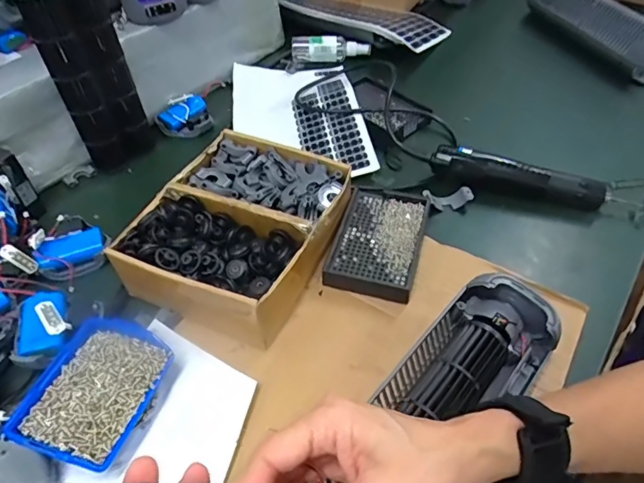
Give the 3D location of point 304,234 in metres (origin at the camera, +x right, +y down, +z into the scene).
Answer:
(-0.016, -0.006, 0.441)

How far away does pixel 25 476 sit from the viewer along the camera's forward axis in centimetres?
33.3

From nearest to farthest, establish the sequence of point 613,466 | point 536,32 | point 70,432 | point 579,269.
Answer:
point 613,466, point 70,432, point 579,269, point 536,32

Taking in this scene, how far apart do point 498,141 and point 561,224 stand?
51.4 centimetres

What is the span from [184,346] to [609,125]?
0.83 metres

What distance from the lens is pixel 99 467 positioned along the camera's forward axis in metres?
0.34

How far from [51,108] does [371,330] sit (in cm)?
46.5

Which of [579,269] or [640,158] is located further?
[640,158]

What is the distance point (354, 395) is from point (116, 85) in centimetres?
44.8

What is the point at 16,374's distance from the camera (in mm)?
422

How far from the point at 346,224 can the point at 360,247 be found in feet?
0.12

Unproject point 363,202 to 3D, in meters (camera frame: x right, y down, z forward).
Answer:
(0.048, -0.045, 0.539)

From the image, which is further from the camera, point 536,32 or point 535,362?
point 536,32

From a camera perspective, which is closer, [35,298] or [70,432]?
[70,432]

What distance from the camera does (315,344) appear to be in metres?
0.43

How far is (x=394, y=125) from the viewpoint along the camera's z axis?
645 mm

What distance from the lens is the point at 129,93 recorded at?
0.58 meters

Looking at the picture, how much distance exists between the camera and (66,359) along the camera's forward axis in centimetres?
38.9

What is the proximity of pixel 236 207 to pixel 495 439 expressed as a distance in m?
0.31

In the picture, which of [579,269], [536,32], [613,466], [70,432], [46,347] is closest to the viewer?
[613,466]

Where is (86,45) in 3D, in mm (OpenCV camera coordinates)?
(-256, -213, 508)

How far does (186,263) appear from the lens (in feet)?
1.42

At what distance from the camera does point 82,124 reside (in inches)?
22.15
